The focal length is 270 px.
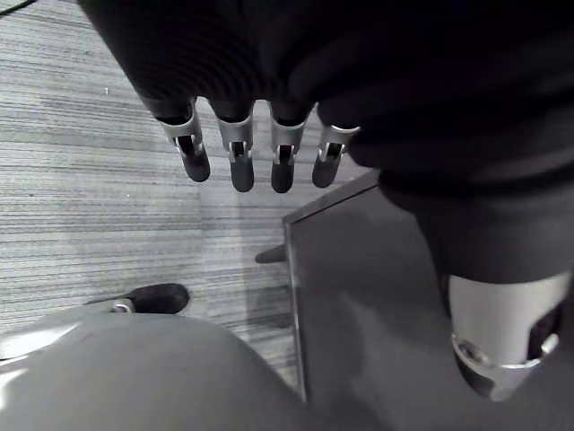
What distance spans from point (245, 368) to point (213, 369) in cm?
2.2

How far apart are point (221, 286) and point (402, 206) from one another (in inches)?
23.44

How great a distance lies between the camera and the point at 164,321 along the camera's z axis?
0.682ft

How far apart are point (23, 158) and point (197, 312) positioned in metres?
0.430

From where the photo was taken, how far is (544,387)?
13.5 centimetres

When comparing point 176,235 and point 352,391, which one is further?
point 176,235

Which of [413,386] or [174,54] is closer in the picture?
[174,54]

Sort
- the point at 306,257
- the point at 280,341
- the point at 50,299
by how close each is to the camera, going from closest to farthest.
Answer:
the point at 306,257
the point at 50,299
the point at 280,341

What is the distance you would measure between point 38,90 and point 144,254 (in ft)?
1.197

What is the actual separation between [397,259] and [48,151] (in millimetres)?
633

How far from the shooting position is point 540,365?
13.7 centimetres

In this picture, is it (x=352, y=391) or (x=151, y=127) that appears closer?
(x=352, y=391)

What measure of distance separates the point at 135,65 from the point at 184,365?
142 mm

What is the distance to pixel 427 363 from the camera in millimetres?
201

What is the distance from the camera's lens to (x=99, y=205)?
528mm

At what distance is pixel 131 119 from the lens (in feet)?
1.848

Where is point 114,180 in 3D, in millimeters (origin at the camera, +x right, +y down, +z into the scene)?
(-361, -86, 542)

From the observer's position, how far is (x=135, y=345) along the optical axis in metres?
0.162

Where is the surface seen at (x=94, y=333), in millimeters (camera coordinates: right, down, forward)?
(-140, 77, 189)

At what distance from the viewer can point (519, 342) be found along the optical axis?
6.0cm

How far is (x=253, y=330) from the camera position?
0.627m

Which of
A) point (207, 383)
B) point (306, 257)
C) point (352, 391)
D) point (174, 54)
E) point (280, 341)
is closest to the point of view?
point (174, 54)

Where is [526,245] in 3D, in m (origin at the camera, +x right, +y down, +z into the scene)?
(0.041, 0.004, 0.047)
